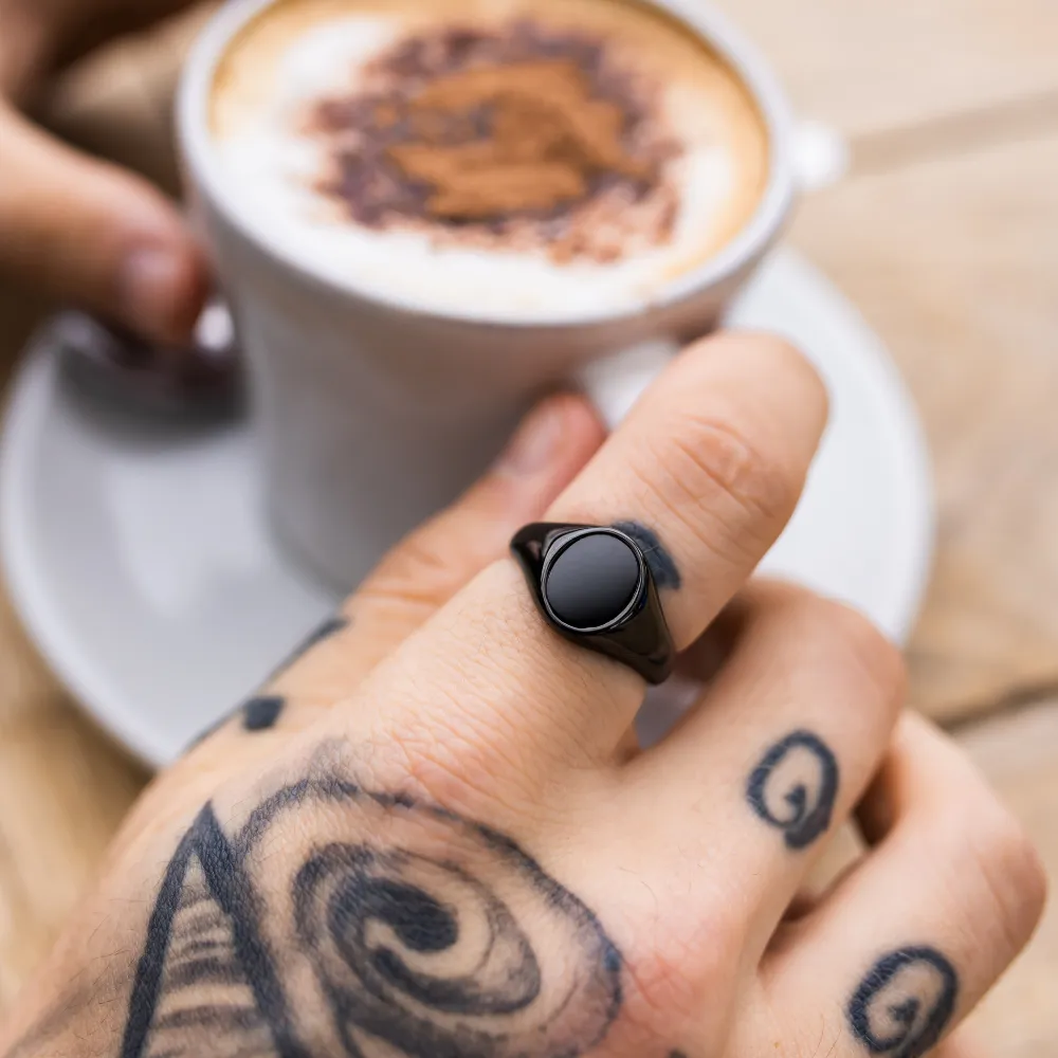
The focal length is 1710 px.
What gripper opening do I need for the black onyx stone in cm? Answer in JSON.
=> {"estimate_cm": 1.1}
Give the true size of the black signet ring along its longest axis. Report lengths in cm. Answer in JSON.
=> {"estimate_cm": 2.2}
